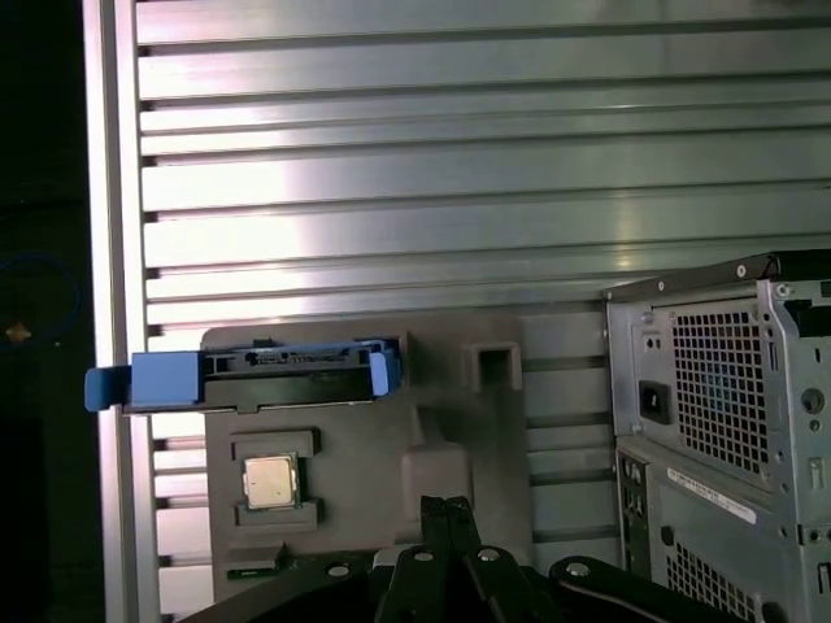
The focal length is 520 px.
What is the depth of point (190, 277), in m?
0.356
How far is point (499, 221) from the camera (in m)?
0.361
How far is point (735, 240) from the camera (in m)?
0.364
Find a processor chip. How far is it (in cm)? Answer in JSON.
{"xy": [269, 479], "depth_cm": 33.1}
